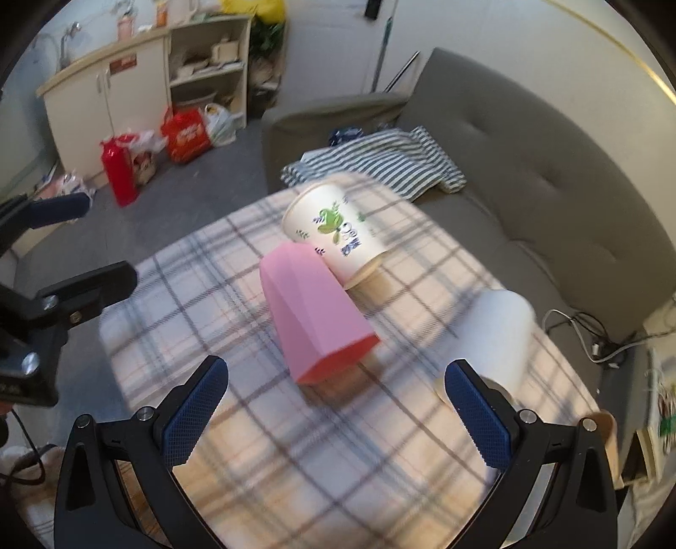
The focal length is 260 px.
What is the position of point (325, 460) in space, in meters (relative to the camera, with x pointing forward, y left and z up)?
(0.160, 0.009, -0.129)

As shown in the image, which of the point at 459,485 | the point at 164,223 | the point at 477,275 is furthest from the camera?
the point at 164,223

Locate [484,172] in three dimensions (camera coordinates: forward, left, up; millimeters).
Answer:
(693, -474, 362)

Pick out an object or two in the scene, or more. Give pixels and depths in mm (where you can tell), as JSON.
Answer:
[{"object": "grey sofa", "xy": [527, 168], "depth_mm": 578}, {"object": "plain white cup", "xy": [499, 338], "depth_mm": 168}, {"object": "plaid-covered table", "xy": [237, 439], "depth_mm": 156}, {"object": "tan cup", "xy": [606, 439]}, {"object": "striped cloth", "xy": [380, 160], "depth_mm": 674}, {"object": "pink faceted cup", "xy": [314, 323], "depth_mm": 158}]

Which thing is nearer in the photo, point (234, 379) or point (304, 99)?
point (234, 379)

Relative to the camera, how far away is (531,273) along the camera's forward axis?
2.070 ft

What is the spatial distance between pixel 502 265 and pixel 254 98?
1.814m

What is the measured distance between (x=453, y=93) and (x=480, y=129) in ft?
0.527

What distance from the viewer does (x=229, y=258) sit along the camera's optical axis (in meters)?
0.241

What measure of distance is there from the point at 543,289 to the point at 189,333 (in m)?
0.848

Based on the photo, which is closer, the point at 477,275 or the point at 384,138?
the point at 477,275

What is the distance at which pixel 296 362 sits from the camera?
15.9cm

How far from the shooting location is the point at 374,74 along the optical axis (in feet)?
2.662

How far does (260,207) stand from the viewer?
28.6 centimetres

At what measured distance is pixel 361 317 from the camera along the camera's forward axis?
166mm

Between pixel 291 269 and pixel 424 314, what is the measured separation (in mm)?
140

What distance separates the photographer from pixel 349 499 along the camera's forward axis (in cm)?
14.4

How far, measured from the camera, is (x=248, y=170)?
116.7 cm
